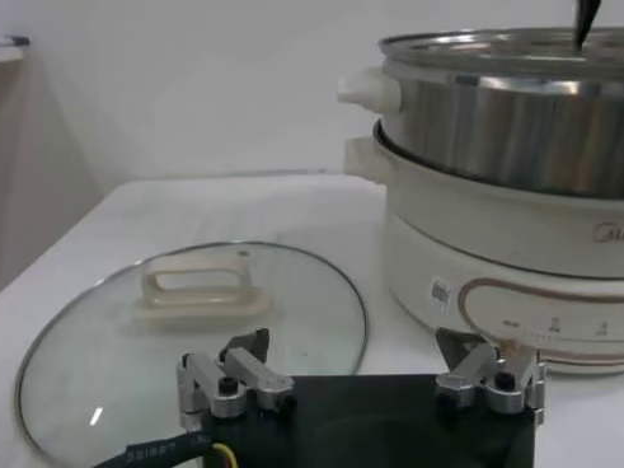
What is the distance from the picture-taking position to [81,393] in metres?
0.319

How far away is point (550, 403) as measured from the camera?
28.5 cm

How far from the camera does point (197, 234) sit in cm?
53.5

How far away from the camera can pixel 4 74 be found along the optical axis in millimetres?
633

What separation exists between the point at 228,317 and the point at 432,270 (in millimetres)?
189

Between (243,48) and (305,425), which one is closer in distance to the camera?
(305,425)

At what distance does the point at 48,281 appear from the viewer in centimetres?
46.0

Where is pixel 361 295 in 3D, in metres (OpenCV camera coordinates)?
(0.049, 0.060, 0.406)

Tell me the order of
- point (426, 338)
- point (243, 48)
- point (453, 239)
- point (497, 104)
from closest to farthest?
point (497, 104)
point (453, 239)
point (426, 338)
point (243, 48)

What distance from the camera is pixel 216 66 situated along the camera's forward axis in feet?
2.046

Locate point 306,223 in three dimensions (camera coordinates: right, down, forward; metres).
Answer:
(-0.006, -0.014, 0.543)

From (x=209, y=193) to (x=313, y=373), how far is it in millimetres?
396

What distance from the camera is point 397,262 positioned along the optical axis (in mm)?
364

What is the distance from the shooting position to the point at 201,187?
0.672 meters

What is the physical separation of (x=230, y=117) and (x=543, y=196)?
1.715 ft

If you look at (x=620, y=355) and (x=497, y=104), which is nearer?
(x=497, y=104)

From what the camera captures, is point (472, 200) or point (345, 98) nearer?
point (472, 200)

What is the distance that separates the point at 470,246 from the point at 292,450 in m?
0.202

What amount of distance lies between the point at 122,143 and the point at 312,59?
0.329 m

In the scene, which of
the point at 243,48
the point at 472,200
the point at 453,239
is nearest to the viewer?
the point at 472,200

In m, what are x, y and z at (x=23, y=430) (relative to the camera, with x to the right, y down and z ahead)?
(-0.198, 0.135, 0.292)

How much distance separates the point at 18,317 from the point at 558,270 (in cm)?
46.5

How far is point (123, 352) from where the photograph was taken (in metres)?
0.354
